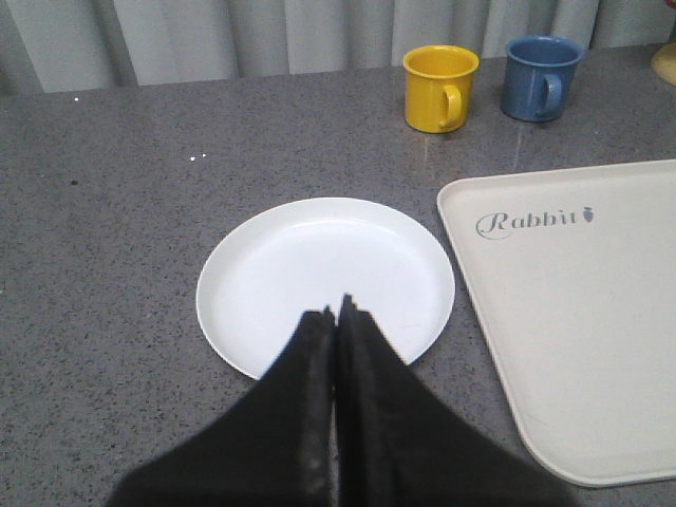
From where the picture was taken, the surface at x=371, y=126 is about 57.2 centimetres away.
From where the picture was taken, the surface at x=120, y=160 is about 54.5 centimetres away.
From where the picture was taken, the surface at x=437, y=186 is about 48.4 centimetres away.
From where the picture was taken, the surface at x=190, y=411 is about 32.3 centimetres away.
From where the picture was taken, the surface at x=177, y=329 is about 37.3 centimetres away.
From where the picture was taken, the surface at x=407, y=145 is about 53.9 centimetres away.
